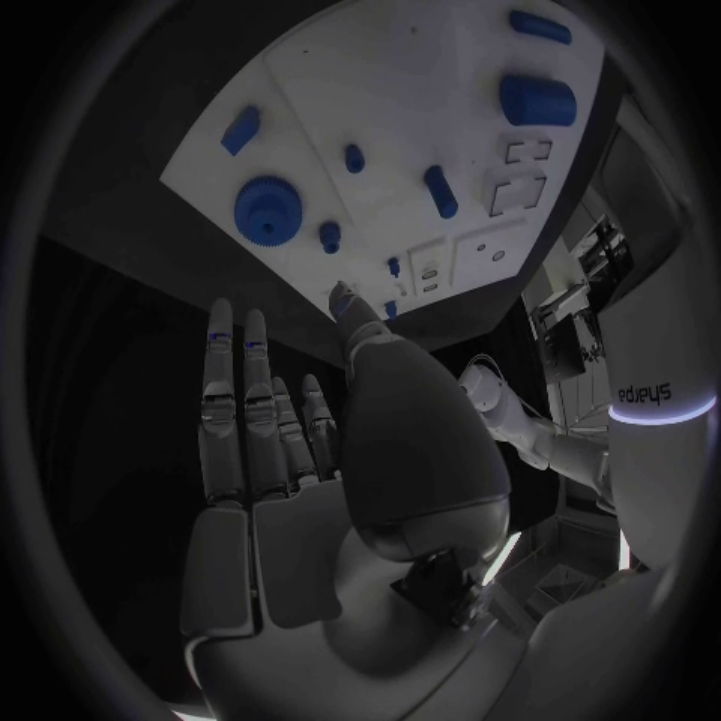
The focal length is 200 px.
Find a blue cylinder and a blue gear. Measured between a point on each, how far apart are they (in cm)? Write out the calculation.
Blue cylinder: pixel (442, 194), depth ≈ 12.7 cm
Blue gear: pixel (269, 211), depth ≈ 13.8 cm
Difference across the image ≈ 13.7 cm
Depth difference = 13.8 − 12.7 = 1.1 cm
Total distance = √(difference across the image² + depth difference²) = √(13.7² + 1.1²) = 13.7 cm
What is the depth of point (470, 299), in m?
0.409
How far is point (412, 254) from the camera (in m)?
0.242
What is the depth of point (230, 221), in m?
0.152
